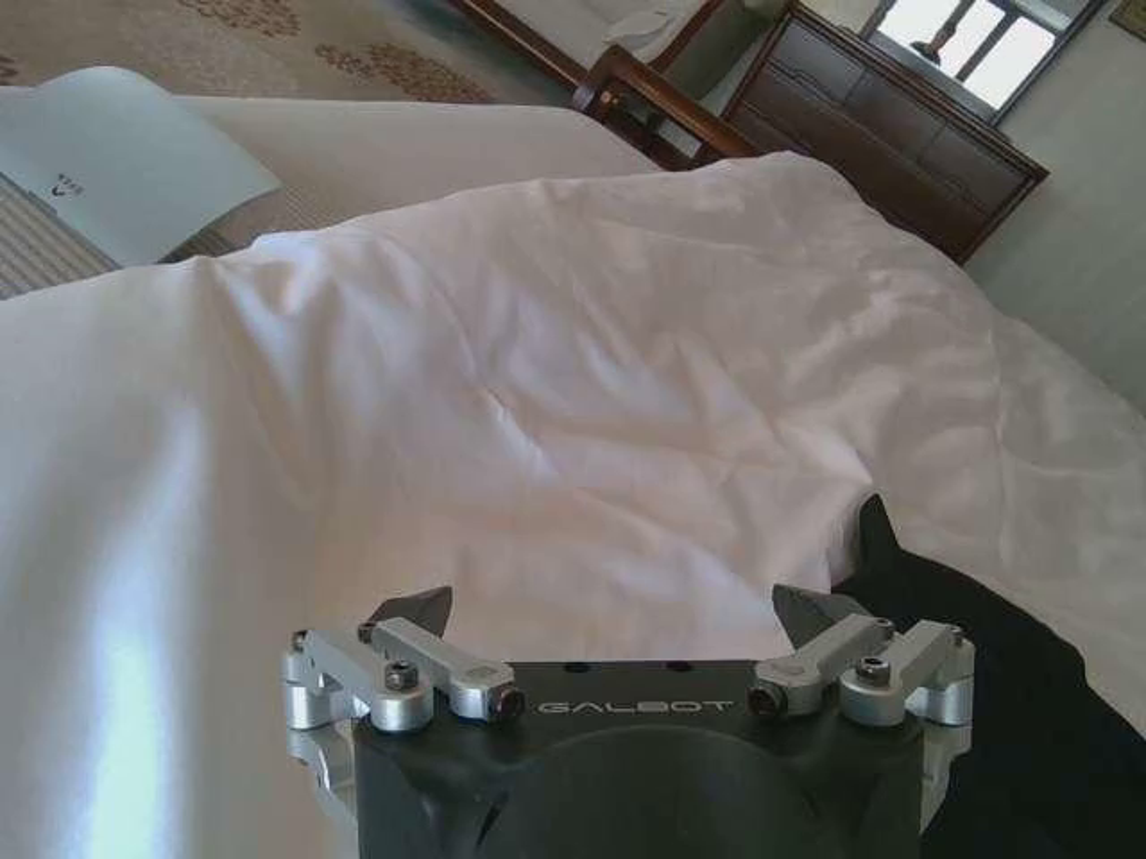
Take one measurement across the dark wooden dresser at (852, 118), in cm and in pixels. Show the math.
Actual size ≈ 108.8 cm
Opposite edges: (755, 61), (1010, 210)
Size in the image = √((1010 − 755)² + (210 − 61)²) = 295 px
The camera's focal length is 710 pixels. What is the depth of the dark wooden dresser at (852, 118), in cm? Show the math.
Depth = focal length × actual size / size in the image = 710 × 108.8 / 295 = 261.9 cm
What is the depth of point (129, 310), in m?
0.239
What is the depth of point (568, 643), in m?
0.275
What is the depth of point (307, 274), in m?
0.303
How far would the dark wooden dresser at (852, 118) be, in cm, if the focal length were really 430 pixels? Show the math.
Depth = focal length × actual size / size in the image = 430 × 108.8 / 295 = 158.6 cm
